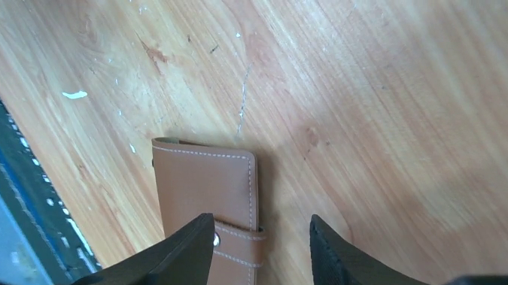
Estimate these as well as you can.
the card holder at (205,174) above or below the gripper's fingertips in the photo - Above.
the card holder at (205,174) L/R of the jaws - Left.
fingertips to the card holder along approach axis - 3.8 centimetres.
